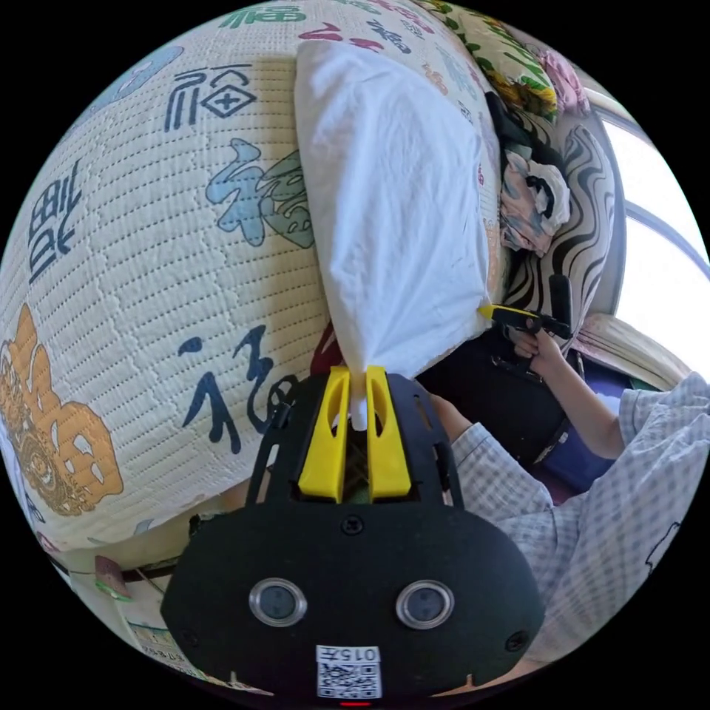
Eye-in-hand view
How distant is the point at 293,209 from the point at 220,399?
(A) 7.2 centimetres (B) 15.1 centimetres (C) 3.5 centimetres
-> B
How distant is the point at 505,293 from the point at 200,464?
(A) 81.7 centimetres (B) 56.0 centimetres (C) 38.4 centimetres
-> A
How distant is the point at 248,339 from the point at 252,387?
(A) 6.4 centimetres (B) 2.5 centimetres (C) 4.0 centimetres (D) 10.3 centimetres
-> C
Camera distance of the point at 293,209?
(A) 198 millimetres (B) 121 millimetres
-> B
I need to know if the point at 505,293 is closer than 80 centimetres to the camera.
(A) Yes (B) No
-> A
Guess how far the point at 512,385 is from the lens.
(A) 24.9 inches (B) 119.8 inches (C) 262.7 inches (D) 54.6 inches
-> A
